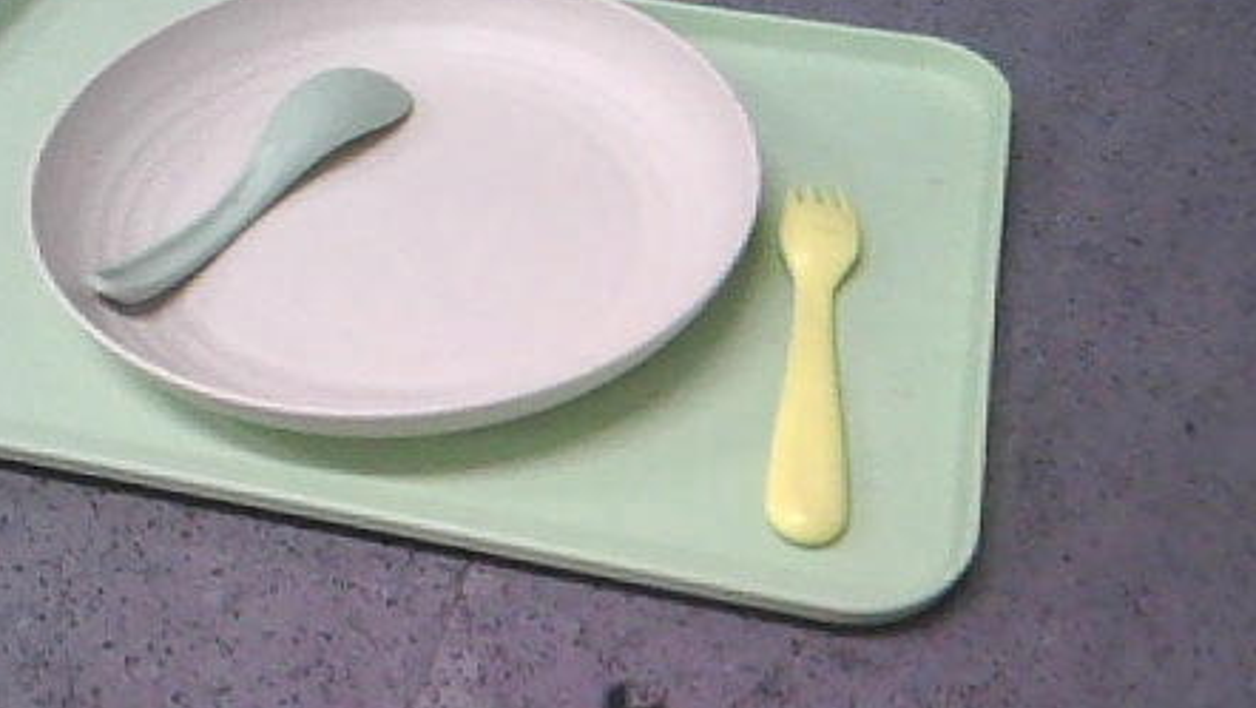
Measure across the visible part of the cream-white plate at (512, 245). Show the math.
Actual size ≈ 22.0 cm
Edge pixels: (29, 199), (757, 199)
Size in the image = 757 − 29 = 728 px
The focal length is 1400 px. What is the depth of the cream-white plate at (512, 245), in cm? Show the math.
Distance from the camera = focal length × actual size ÷ size in the image = 1400 × 22.0 ÷ 728 = 42.3 cm
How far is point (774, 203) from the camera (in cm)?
47.1
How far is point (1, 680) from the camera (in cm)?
34.8
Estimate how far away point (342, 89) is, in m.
0.479
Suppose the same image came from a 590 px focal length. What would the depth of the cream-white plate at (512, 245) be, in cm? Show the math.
Distance from the camera = focal length × actual size ÷ size in the image = 590 × 22.0 ÷ 728 = 17.8 cm
